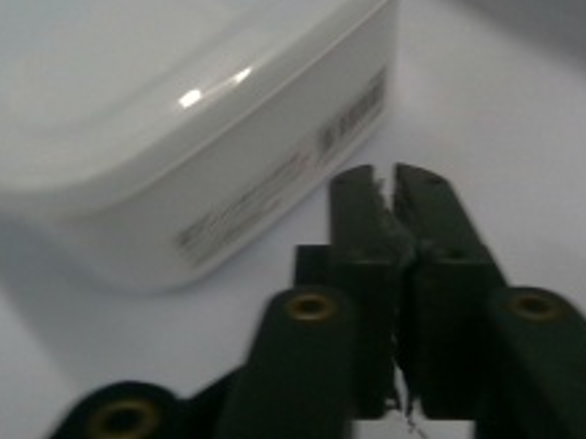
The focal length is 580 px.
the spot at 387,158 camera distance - 16.9 cm
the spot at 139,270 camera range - 14.8 cm
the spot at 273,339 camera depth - 6.9 cm
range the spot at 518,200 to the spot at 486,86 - 4.1 cm
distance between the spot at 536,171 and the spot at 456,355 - 9.7 cm
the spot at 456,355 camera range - 8.0 cm
